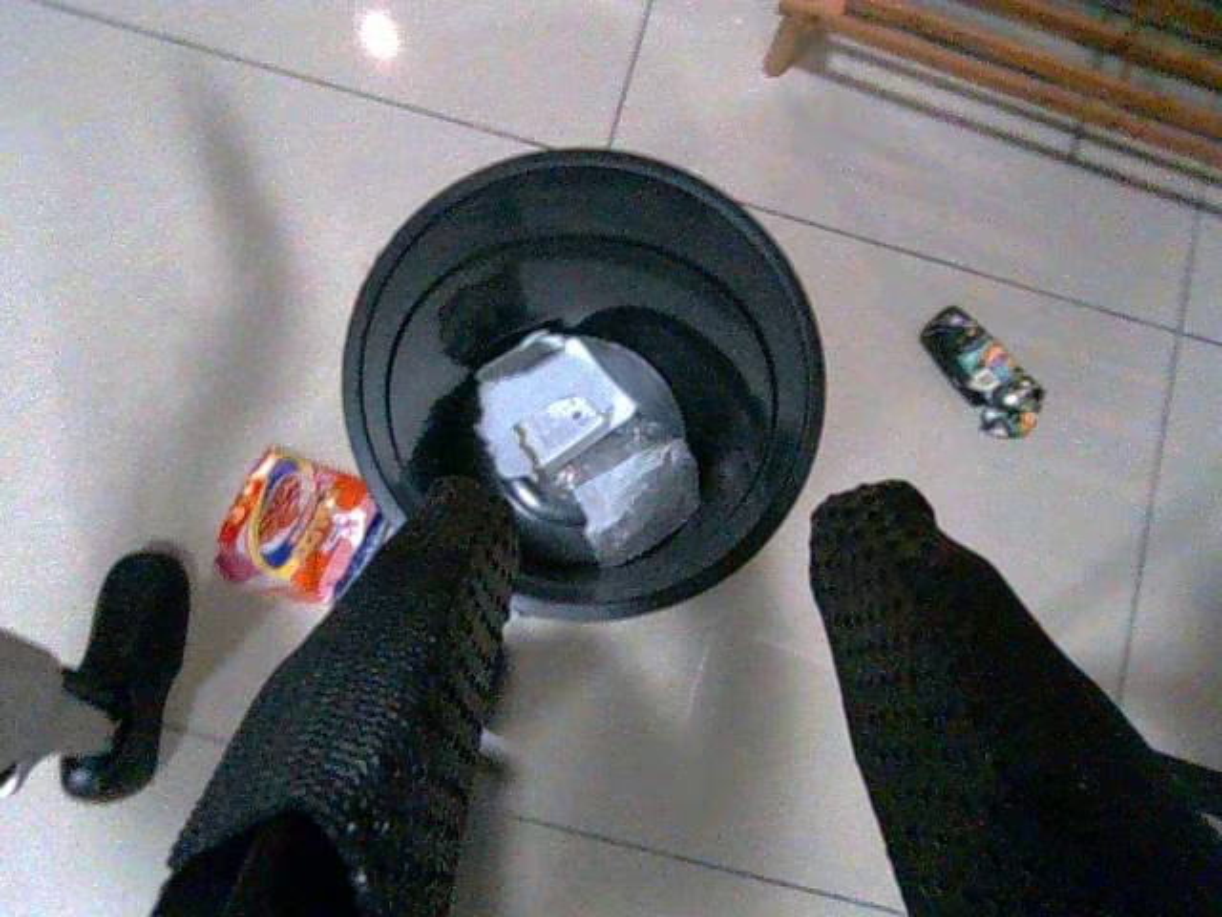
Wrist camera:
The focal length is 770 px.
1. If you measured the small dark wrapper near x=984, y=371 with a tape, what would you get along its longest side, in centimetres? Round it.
roughly 13 cm
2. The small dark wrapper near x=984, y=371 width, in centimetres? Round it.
roughly 5 cm
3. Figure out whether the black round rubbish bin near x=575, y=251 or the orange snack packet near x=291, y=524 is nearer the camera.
the black round rubbish bin
